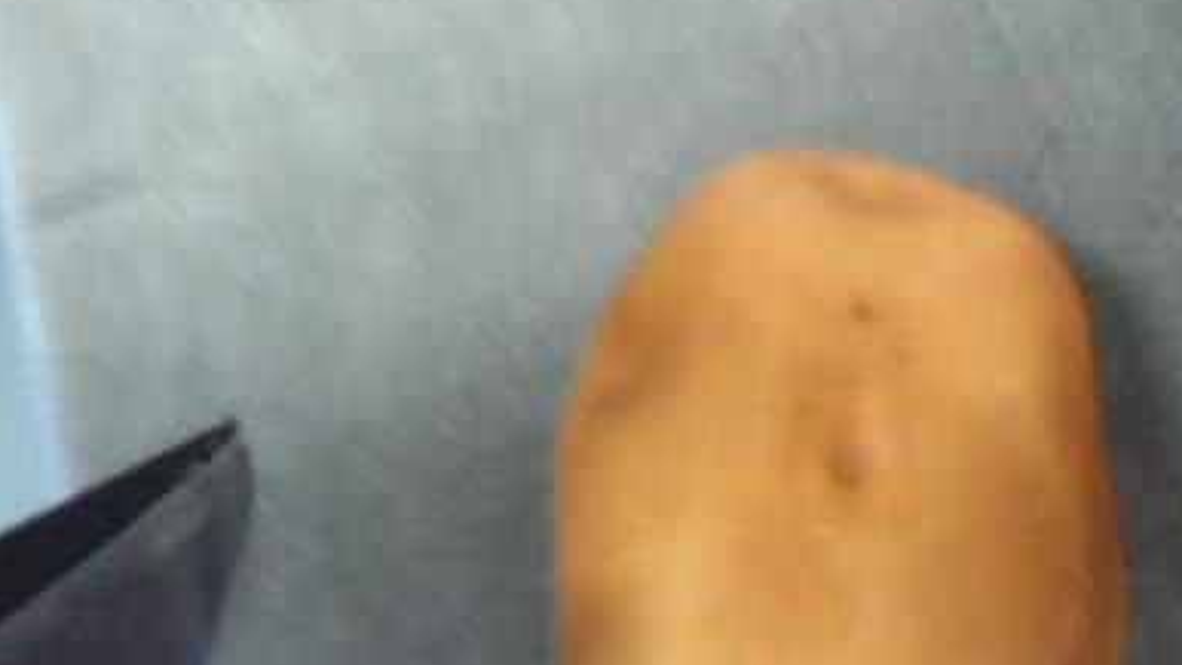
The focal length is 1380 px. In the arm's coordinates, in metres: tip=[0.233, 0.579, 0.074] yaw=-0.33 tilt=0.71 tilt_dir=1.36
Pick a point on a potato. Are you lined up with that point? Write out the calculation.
Potato: at (834, 519)
Where the gripper would land if lowered straight down: (749, 461)
Gap right in the image ≈ 0.009 m
Gap up in the image ≈ -0.007 m
Image right, in the arm's axes = (cos(yaw), sin(yaw)) = (cos(-0.33), sin(-0.33)) = (0.946, -0.324)
Image up, in the arm's axes = (-sin(yaw), cos(yaw)) = (0.324, 0.946)
Move = gap right * image right + gap up * image up = 0.009 * (0.946, -0.324) + (-0.007) * (0.324, 0.946) = (0.006, -0.010) m
Goal = tip + move = (0.233, 0.579) + (0.006, -0.010) = (0.239, 0.569) m
Distance to move = sqrt(0.006^2 + (-0.010)^2) = 0.012 m
Lined up (within 0.02 m)? 0.012 < 0.02, so yes
